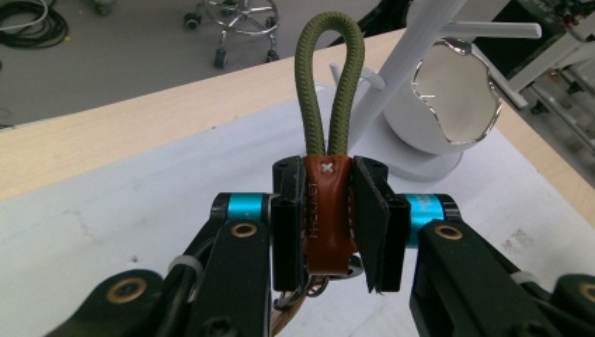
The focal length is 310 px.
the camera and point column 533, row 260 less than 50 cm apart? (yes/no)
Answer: yes
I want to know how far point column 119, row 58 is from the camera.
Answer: roughly 112.7 cm
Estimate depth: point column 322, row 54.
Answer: roughly 46.5 cm
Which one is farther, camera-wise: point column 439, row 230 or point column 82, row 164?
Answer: point column 82, row 164
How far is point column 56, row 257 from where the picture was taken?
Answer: roughly 23.2 cm
